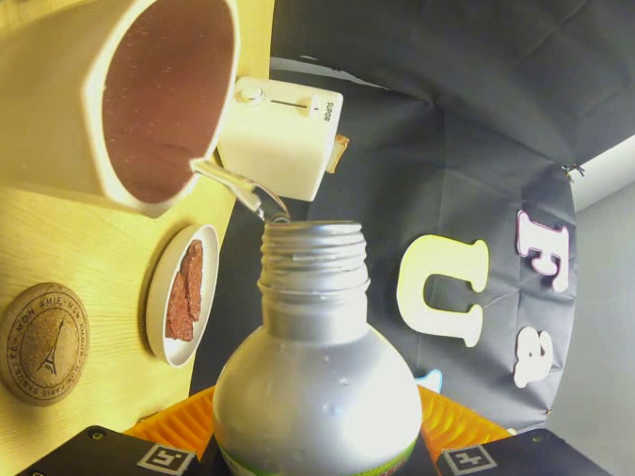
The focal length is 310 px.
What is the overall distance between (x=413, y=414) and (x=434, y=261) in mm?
758

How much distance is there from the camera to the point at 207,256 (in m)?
0.390

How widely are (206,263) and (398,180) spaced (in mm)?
608

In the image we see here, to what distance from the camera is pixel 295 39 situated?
29.28 inches

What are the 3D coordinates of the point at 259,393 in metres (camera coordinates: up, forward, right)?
(-0.046, 0.070, -0.015)

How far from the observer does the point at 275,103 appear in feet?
1.135

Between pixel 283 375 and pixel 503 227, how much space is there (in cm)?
102.8

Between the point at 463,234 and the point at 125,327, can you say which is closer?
the point at 125,327

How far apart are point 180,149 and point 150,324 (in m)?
0.222

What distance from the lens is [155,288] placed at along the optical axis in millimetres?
251

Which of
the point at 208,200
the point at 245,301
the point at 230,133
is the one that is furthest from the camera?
the point at 245,301

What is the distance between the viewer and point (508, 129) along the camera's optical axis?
0.966 m

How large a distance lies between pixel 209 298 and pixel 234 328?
0.808 feet

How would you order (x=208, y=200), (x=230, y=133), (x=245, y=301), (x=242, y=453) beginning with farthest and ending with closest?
(x=245, y=301) → (x=208, y=200) → (x=230, y=133) → (x=242, y=453)

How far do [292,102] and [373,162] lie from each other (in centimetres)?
50.6

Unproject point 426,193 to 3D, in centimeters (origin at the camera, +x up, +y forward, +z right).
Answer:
(14.9, 83.0, 30.8)

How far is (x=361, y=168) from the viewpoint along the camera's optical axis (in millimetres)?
805

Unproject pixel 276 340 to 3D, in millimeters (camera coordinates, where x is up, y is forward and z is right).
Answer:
(-31, 79, -11)

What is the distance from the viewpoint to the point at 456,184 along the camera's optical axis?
0.869 metres

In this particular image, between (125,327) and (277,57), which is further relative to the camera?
(277,57)

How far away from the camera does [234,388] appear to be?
0.245 ft

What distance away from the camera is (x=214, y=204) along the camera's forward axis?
0.446m

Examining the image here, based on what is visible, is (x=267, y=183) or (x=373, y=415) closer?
(x=373, y=415)
